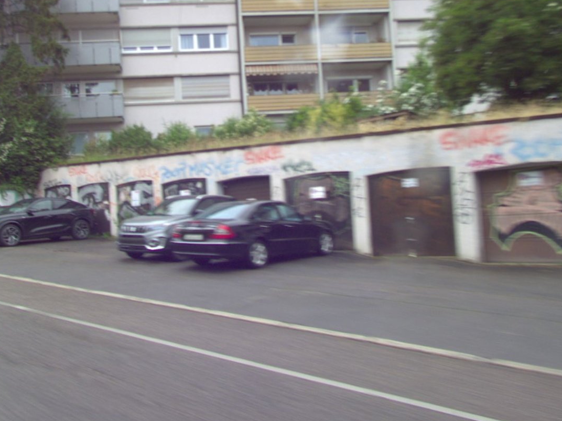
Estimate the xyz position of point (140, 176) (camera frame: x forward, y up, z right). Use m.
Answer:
(18.75, 1.20, -5.18)

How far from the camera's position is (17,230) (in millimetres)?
16577

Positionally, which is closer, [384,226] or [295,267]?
[295,267]

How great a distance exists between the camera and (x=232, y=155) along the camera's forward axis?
53.9 ft

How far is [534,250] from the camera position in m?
12.4

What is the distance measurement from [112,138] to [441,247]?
2070 centimetres

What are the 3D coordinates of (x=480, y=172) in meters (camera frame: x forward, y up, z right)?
(12.58, 0.85, 4.43)

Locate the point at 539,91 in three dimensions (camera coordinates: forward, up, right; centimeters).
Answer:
(1612, 333, 728)

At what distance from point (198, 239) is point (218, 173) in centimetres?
629

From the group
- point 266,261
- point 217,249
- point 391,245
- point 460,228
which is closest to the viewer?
point 217,249

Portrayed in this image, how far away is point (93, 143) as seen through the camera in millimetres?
27958

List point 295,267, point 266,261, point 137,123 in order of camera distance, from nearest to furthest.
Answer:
point 266,261, point 295,267, point 137,123

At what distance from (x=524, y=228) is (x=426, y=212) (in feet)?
6.71

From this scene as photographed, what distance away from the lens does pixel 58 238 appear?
18.0 metres

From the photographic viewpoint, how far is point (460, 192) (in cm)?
1282

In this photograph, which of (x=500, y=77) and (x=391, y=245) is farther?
(x=500, y=77)

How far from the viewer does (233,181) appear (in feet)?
54.1

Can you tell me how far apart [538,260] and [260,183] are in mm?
7578

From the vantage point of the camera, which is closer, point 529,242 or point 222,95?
point 529,242

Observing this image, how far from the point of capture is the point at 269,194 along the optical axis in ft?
53.1

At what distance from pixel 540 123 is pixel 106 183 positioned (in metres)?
14.7

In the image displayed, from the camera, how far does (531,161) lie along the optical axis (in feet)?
39.5

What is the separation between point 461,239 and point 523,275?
192cm
